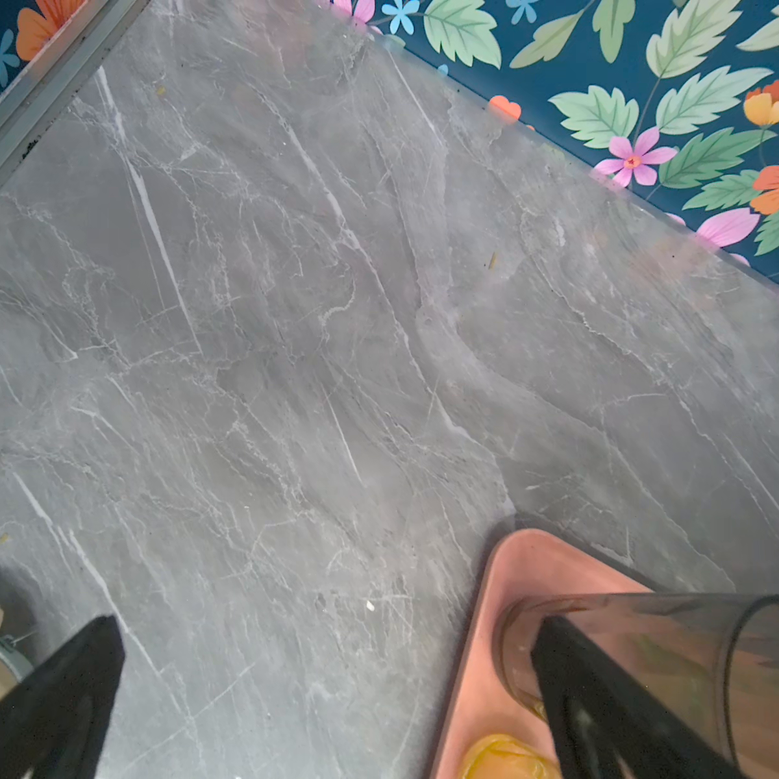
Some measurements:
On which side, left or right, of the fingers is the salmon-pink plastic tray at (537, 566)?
Right.
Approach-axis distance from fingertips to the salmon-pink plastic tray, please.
0.145 m.
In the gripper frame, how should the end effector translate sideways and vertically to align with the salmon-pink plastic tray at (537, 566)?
0.131 m right, 0.137 m down.
